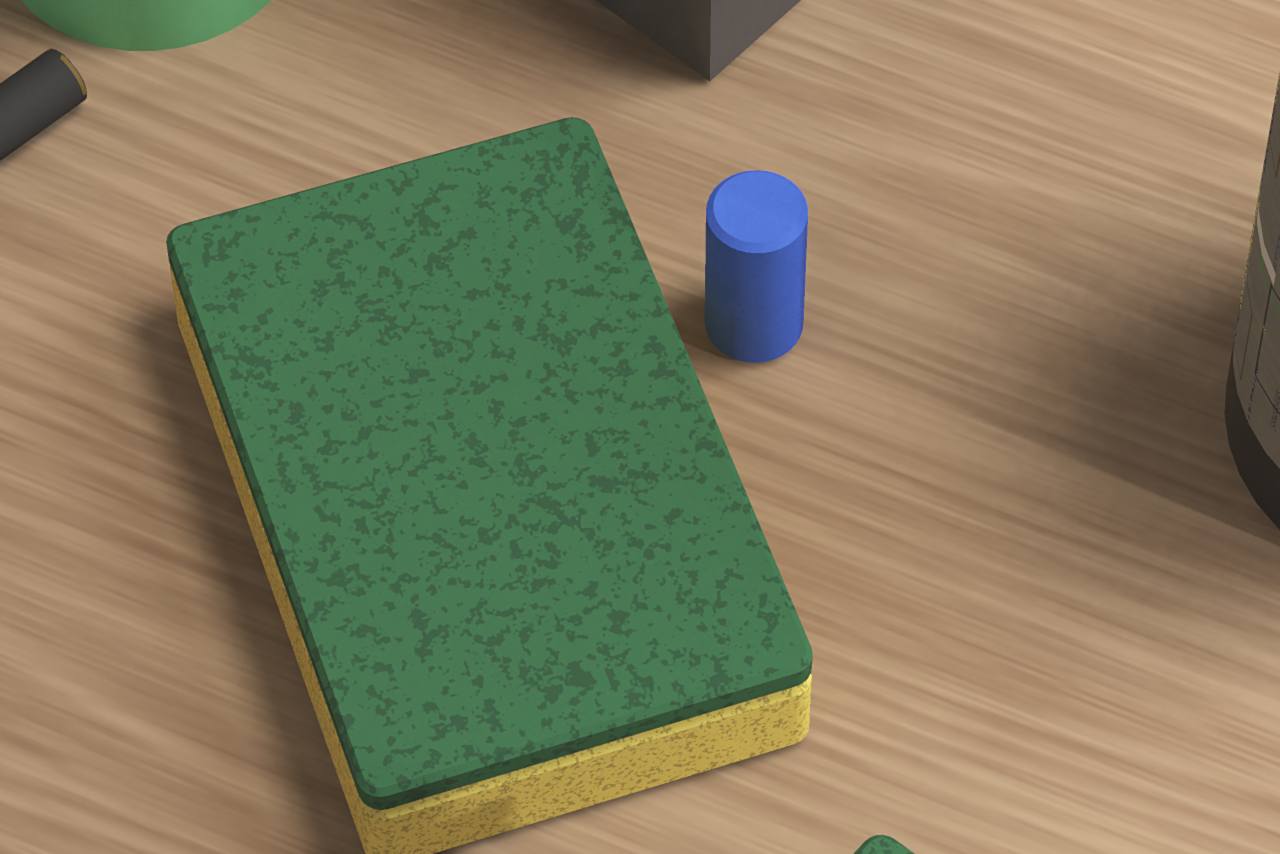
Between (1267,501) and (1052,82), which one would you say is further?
(1052,82)

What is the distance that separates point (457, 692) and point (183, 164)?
0.13 metres

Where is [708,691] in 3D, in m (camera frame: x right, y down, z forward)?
(0.010, 0.040, 0.734)

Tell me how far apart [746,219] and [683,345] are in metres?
0.02

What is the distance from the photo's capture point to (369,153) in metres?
0.82

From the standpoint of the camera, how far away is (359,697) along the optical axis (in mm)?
734

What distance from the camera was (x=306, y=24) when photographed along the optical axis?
32.88 inches

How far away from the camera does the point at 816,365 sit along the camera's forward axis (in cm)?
79.6

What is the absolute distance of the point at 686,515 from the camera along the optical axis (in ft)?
2.46

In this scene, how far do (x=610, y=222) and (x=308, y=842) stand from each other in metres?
0.11

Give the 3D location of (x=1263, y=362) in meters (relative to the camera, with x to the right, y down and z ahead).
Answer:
(0.096, -0.010, 0.756)

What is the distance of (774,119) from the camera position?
824 mm

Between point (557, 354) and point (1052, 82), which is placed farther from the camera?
point (1052, 82)

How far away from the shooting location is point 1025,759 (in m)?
0.76

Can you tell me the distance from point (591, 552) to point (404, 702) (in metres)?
0.04

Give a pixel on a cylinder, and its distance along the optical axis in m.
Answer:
(755, 265), 0.772 m

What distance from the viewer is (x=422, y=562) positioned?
0.75 meters
